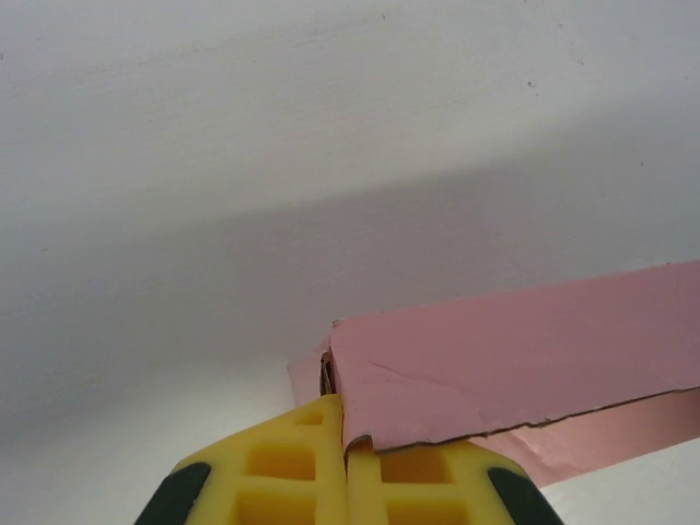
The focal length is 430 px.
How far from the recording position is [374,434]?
2.85 inches

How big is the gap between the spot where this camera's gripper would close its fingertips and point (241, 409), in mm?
103

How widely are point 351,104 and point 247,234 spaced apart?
0.090 metres

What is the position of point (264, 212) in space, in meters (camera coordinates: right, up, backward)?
(-0.039, 0.024, -0.203)

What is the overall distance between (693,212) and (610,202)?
58mm

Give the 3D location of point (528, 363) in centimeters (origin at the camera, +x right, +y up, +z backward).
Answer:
(3.6, -2.0, -8.5)

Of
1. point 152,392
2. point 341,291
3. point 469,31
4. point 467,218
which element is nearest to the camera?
point 152,392

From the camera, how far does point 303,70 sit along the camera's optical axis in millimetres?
225

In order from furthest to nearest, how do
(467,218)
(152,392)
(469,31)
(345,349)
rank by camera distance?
(469,31)
(467,218)
(152,392)
(345,349)

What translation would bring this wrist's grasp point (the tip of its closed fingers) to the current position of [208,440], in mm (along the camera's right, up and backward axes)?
(-59, -39, -82)

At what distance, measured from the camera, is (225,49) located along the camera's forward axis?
0.719 ft

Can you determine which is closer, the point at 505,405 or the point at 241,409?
the point at 505,405

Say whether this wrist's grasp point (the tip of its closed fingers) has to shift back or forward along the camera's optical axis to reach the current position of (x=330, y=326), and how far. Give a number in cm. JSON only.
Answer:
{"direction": "forward", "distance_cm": 10.2}

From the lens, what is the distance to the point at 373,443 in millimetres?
70

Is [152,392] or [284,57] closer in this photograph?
[152,392]

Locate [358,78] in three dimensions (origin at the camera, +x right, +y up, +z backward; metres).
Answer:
(0.006, 0.099, -0.231)

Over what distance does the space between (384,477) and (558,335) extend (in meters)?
0.048

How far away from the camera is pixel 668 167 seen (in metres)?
0.259

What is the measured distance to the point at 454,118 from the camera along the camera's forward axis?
23.7cm

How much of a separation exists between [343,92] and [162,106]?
0.300 ft

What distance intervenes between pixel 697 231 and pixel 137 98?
1.042ft

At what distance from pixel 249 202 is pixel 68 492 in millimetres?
137

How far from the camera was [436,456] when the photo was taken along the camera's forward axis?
70 mm

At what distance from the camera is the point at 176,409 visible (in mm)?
176

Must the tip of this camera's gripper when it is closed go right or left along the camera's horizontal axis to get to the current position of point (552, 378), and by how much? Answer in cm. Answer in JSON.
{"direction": "right", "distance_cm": 3.8}

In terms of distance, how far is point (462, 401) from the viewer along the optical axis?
78 mm

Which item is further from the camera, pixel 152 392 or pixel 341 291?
pixel 341 291
